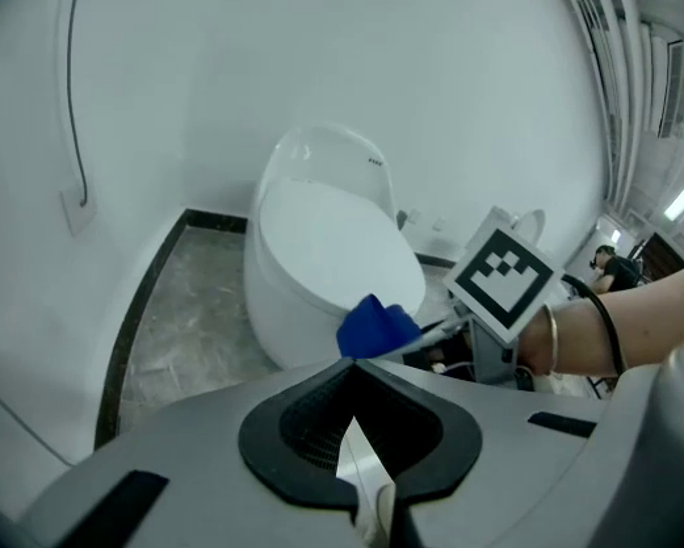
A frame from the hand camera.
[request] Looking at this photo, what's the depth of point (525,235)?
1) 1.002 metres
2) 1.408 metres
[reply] 1
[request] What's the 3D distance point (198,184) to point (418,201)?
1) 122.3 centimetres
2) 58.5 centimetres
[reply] 1
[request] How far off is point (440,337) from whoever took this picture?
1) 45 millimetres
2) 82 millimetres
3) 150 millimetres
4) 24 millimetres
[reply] 3
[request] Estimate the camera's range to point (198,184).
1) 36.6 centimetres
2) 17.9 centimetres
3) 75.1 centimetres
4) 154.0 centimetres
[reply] 3
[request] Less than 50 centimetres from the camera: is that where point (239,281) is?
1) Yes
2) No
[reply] 2
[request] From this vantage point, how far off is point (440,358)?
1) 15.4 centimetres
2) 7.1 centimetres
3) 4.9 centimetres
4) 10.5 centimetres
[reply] 1
